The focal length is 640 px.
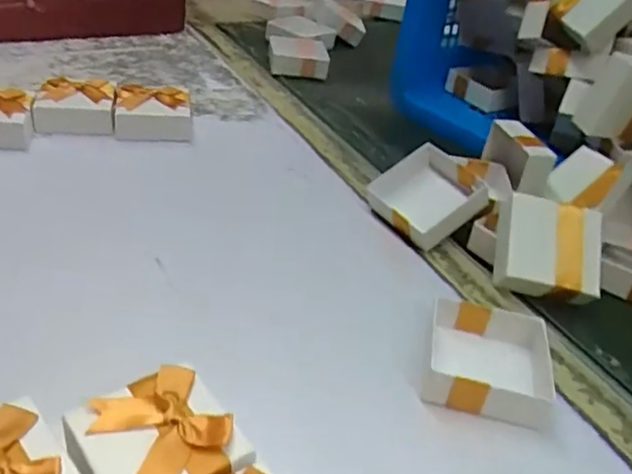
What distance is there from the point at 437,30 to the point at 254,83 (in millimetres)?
225

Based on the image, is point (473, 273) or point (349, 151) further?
point (349, 151)

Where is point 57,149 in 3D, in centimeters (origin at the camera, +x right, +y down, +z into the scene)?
(-24.7, -8.3, 60.1)

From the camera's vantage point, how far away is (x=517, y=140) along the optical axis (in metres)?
0.561

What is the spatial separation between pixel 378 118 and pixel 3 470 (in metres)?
0.602

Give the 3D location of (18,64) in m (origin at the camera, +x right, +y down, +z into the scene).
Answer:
(-0.330, -0.191, 0.699)

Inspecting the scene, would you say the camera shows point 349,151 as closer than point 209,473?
No

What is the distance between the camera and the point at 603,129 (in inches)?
22.76

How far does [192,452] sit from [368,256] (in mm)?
294

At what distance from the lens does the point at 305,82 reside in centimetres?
80.5

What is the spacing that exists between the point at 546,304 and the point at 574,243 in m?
0.049

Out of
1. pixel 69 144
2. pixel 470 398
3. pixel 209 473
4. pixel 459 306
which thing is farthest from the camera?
pixel 69 144

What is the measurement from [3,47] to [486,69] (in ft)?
1.810

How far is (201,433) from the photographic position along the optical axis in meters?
0.309

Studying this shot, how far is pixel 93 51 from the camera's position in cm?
76.9

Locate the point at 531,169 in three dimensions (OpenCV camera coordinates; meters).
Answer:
(0.180, -0.057, 0.537)

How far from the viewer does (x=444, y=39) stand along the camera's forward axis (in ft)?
2.445

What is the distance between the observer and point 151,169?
2.071 feet

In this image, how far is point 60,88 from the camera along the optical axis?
60.9 centimetres

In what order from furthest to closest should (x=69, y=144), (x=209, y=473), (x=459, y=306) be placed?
(x=69, y=144) > (x=459, y=306) > (x=209, y=473)

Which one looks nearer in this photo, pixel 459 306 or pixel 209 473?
pixel 209 473

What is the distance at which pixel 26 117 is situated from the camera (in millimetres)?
580

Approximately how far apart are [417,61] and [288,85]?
0.164 meters
